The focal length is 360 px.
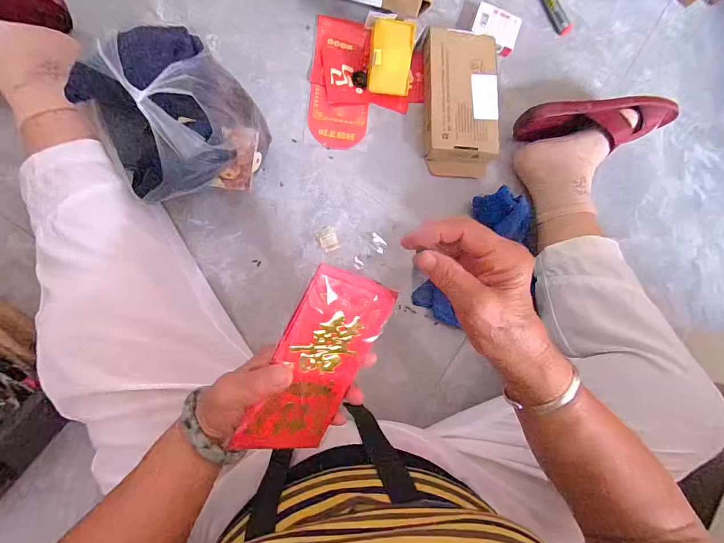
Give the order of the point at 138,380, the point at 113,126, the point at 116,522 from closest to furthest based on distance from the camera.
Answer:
1. the point at 116,522
2. the point at 138,380
3. the point at 113,126

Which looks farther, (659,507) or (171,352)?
(171,352)

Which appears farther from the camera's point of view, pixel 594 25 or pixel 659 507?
pixel 594 25

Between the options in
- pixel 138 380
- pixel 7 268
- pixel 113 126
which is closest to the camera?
pixel 138 380

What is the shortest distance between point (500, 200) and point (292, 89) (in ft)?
1.186

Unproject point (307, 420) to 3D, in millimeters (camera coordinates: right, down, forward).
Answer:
(-49, 135, 321)

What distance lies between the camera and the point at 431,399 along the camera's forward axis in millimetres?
547

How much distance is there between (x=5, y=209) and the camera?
0.489m

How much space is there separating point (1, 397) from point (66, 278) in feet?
0.679

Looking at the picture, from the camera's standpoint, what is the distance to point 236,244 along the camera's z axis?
0.522 metres

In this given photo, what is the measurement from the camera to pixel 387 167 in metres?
0.562

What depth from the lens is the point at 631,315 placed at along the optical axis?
1.408 feet

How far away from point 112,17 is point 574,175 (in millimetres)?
702

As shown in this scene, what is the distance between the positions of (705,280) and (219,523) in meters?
0.834

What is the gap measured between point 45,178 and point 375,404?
51.7 centimetres

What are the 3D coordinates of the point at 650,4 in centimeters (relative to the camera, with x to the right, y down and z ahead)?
(51.5, -47.7, 63.5)

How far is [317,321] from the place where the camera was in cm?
28.4

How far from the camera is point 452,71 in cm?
54.8

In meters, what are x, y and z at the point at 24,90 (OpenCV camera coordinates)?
(-0.413, -0.222, 0.436)

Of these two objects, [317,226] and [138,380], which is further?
[317,226]

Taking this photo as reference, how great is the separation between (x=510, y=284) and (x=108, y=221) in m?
0.438

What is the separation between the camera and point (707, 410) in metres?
0.375

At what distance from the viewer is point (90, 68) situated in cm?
37.5
